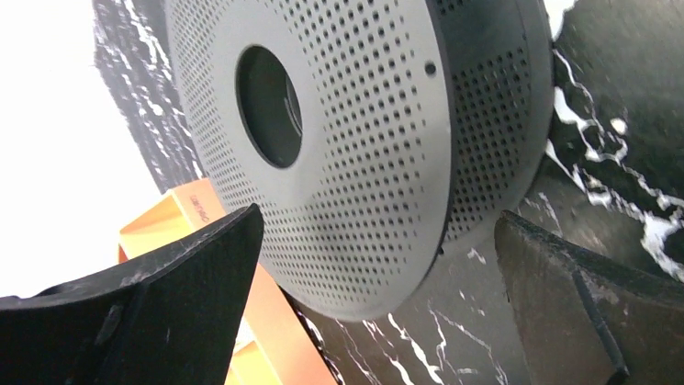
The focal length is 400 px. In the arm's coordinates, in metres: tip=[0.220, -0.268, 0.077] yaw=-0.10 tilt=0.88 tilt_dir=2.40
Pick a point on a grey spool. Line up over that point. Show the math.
Grey spool: pixel (322, 25)
Spot straight below the gripper: (375, 216)
Error right in the image ≈ -0.014 m
Error up in the image ≈ 0.068 m
Image right, in the arm's axes = (cos(yaw), sin(yaw)) = (cos(-0.10), sin(-0.10)) = (0.995, -0.100)
Image up, in the arm's axes = (-sin(yaw), cos(yaw)) = (0.100, 0.995)
Move = error right * image right + error up * image up = -0.014 * (0.995, -0.100) + 0.068 * (0.100, 0.995) = (-0.007, 0.069) m
Target = tip + move = (0.220, -0.268) + (-0.007, 0.069) = (0.213, -0.199) m
Distance to move = sqrt((-0.007)^2 + 0.069^2) = 0.069 m
Lined up before moving (within 0.02 m)? 0.069 >= 0.02, so no
